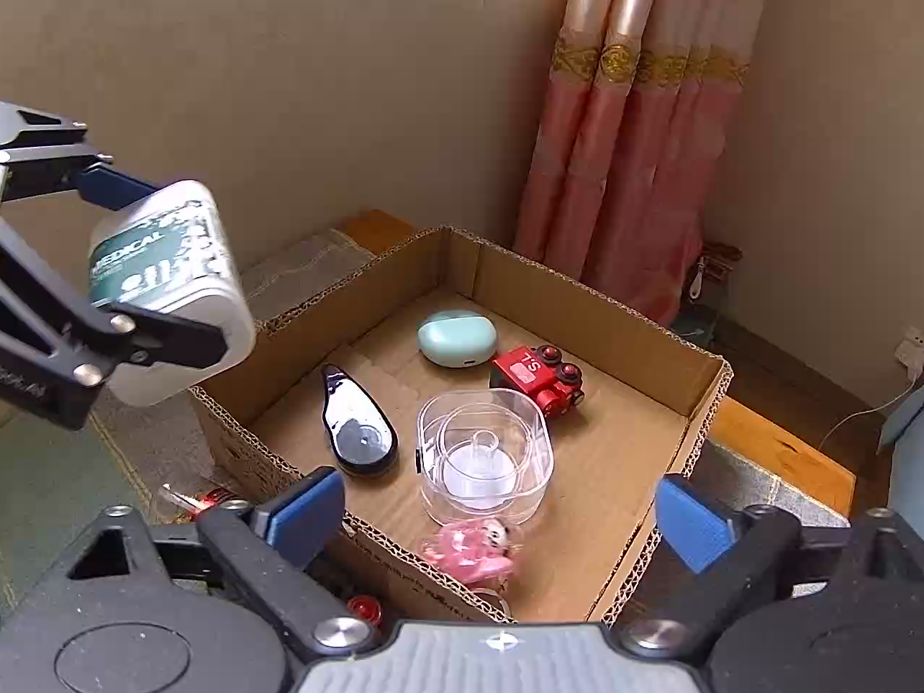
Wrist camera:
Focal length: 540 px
Based on this photo, what's the distance between the pink curtain @ (x=628, y=162) and the mint case @ (x=457, y=337)? Reply in plain English.
0.488 meters

Jaw opening for the mint case @ (x=457, y=337)? Reply in plain English.
It measures about 0.059 meters.

I'd like the distance from the camera to the red toy @ (x=538, y=378). Reply in plain English.
0.357 meters from the camera.

At what distance from the camera does the pink curtain @ (x=628, y=162) appear? Reply in plain English.
The depth is 0.731 meters.

From the camera's point of view, which is nearer: the pink keychain charm @ (x=473, y=547) or the cardboard box @ (x=592, y=299)? Reply in plain English.
I'd say the pink keychain charm.

